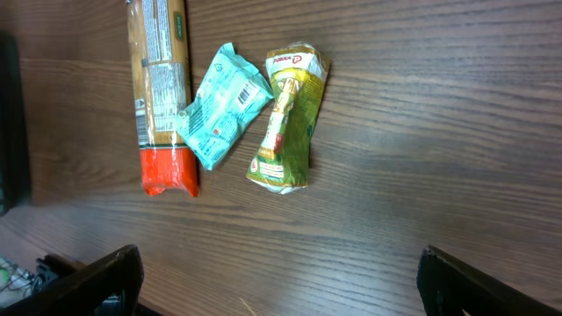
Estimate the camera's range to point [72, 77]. I'd say 0.461 metres.
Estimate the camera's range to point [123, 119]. I'd say 0.420 metres.
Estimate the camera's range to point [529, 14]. I'd say 0.219 metres.
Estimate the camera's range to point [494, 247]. I'd say 0.242 metres.
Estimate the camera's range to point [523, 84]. I'd say 0.224 metres.
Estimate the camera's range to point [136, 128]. I'd say 0.410 metres.
